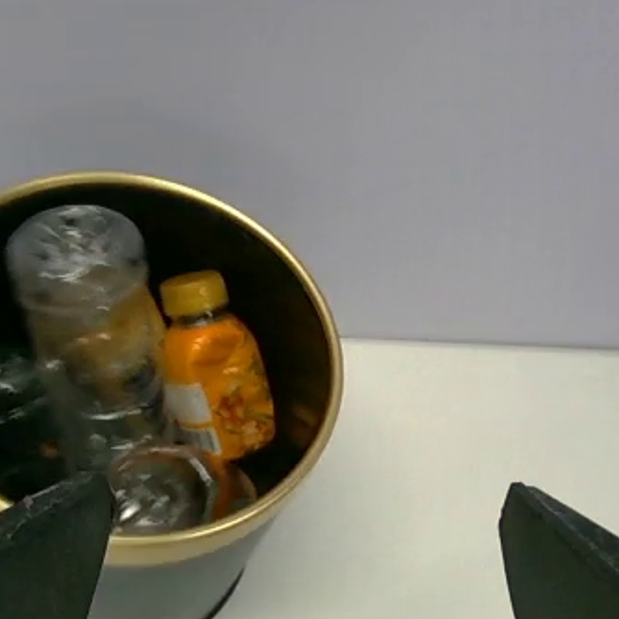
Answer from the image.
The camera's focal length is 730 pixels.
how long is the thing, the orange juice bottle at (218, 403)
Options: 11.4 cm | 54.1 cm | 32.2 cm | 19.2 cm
11.4 cm
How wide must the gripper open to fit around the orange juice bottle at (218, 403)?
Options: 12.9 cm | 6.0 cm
6.0 cm
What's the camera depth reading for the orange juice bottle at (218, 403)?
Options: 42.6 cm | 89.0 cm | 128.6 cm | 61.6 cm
42.6 cm
